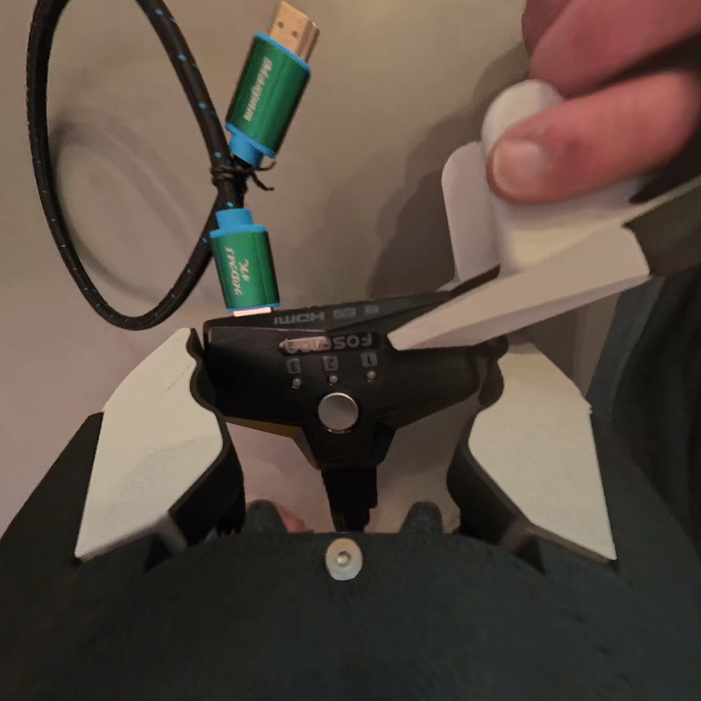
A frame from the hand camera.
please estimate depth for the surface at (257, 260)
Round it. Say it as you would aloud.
Four inches.

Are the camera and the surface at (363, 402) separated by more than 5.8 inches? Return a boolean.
False

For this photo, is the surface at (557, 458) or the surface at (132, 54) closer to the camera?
The surface at (557, 458).

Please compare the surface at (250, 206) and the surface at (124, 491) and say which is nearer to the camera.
The surface at (124, 491).

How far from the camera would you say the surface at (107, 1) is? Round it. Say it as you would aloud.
Six inches.

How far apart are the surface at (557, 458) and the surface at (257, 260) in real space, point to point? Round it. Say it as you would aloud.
Four inches.

